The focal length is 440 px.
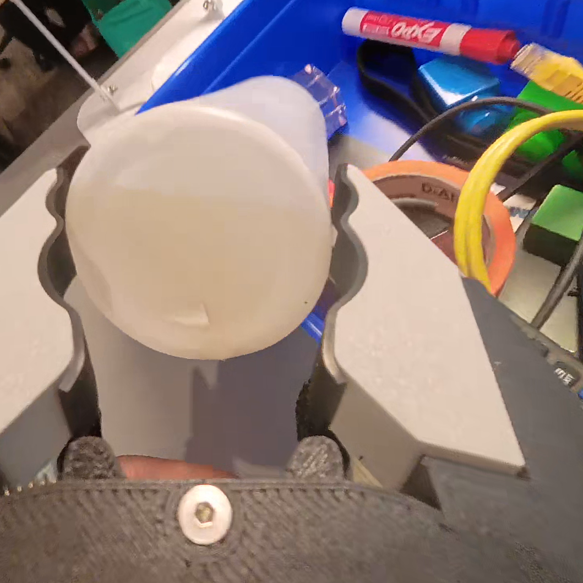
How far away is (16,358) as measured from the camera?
0.224 feet

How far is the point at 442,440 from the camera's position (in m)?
0.072

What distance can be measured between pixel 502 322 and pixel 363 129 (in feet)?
0.853

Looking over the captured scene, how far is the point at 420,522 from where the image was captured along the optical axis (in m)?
0.059

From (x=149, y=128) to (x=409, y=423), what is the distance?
0.249ft

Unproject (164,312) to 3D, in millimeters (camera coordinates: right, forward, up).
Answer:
(-35, 118, -5)

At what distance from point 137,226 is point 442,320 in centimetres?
6.9

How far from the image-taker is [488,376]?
8.1cm

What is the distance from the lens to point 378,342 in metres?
0.083

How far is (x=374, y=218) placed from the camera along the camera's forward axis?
111 mm

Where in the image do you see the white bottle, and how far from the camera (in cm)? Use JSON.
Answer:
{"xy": [199, 223], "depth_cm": 10.4}

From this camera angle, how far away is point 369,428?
0.074 meters

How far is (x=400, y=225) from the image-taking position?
0.359ft

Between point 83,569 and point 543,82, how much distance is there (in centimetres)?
26.5

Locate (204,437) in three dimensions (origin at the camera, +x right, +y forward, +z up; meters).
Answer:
(-0.058, 0.292, -0.088)
